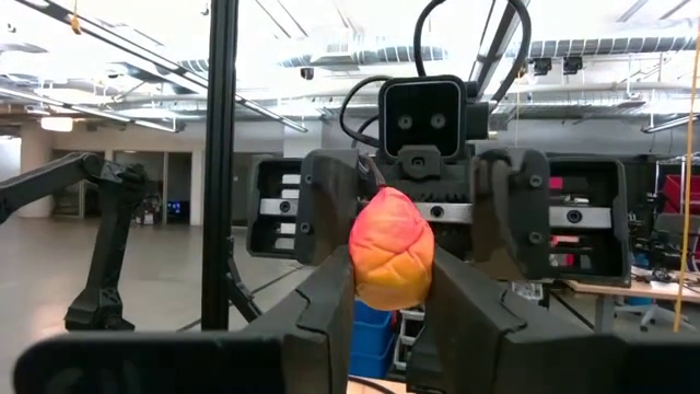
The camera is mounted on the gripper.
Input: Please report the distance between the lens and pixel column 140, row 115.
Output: Roughly 521 cm
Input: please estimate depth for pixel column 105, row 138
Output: Roughly 540 cm
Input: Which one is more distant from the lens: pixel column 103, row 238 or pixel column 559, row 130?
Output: Pixel column 559, row 130
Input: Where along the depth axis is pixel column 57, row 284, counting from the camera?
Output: Roughly 355 cm
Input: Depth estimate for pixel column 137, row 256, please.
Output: Roughly 483 cm
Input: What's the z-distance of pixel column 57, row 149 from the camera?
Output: Roughly 533 cm
